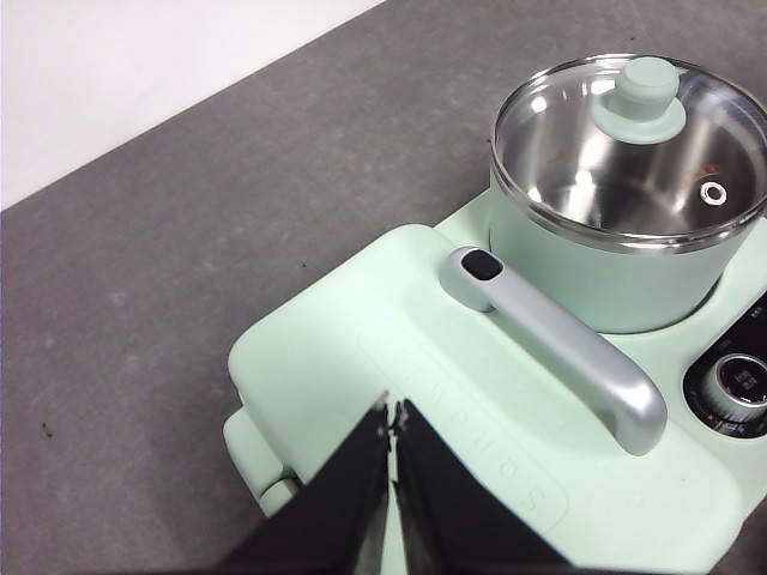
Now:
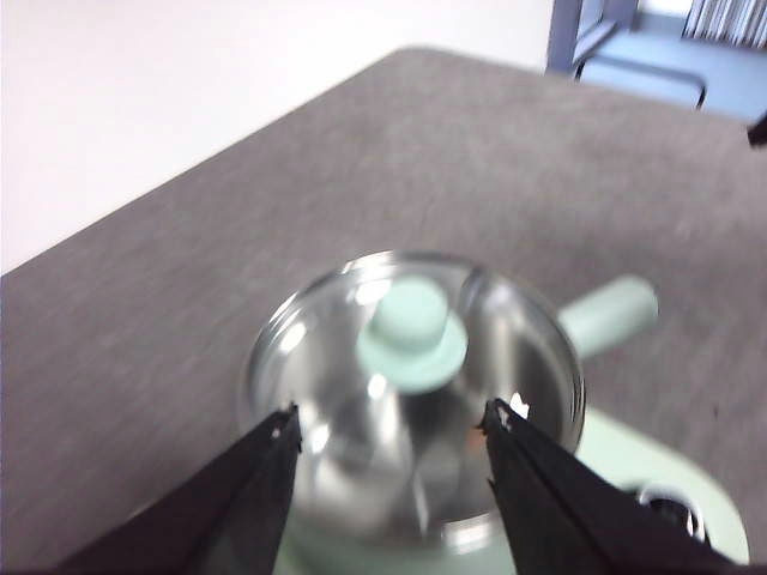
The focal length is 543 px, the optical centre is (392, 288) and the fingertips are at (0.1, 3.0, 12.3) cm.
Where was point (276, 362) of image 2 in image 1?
[511, 129]
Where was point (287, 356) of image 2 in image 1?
[519, 126]
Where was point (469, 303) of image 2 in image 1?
[682, 98]
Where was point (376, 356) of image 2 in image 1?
[606, 119]
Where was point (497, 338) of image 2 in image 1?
[697, 137]
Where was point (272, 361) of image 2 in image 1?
[511, 125]
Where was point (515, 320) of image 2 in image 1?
[723, 115]
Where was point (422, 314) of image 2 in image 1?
[661, 78]
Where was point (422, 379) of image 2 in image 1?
[642, 137]
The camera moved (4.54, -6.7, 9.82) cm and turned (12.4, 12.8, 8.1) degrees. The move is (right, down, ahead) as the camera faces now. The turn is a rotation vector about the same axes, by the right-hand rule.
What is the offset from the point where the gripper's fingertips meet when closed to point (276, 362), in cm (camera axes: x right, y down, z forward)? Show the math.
Same point in image 1: (511, 129)
Lens distortion: small
Without the rotation = (511, 129) rotated by (-12.4, -12.8, -8.1) degrees = (372, 247)
Parallax in y = 247 − 362 = -115 px
Pixels from centre = 247 − 288 = -41 px
Depth = (focal length × move down − pixels from centre × move ahead) ÷ parallax = (543 × (-6.7) − (-41) × 9.82) ÷ (-115) = (-3638.1 − (-402.62)) ÷ (-115) = -3235.48 ÷ (-115) = 28.1 cm
Right of the camera = (x − centre x) × depth ÷ focal length = (276 − 392) × 28.1 ÷ 543 = -6.0 cm
Down from the camera = (y − centre y) × depth ÷ focal length = (362 − 288) × 28.1 ÷ 543 = 3.8 cm
From the fingertips = (right, down, depth) − fingertips = (-6.0, 3.8, 28.1) − (0.1, 3.0, 12.3) = (-6.1, 0.8, 15.8) cm
Would the fingertips close on that exact spot? no
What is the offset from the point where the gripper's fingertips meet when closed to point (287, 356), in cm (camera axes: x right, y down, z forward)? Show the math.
Same point in image 1: (519, 126)
Lens distortion: small
Without the rotation = (519, 126) rotated by (-12.4, -12.8, -8.1) degrees = (378, 243)
Parallax in y = 243 − 356 = -113 px
Pixels from centre = 243 − 288 = -45 px
Depth = (focal length × move down − pixels from centre × move ahead) ÷ parallax = (543 × (-6.7) − (-45) × 9.82) ÷ (-113) = (-3638.1 − (-441.9)) ÷ (-113) = -3196.2 ÷ (-113) = 28.3 cm
Right of the camera = (x − centre x) × depth ÷ focal length = (287 − 392) × 28.3 ÷ 543 = -5.5 cm
Down from the camera = (y − centre y) × depth ÷ focal length = (356 − 288) × 28.3 ÷ 543 = 3.5 cm
From the fingertips = (right, down, depth) − fingertips = (-5.5, 3.5, 28.3) − (0.1, 3.0, 12.3) = (-5.6, 0.5, 16.0) cm
Would the fingertips close on that exact spot? no
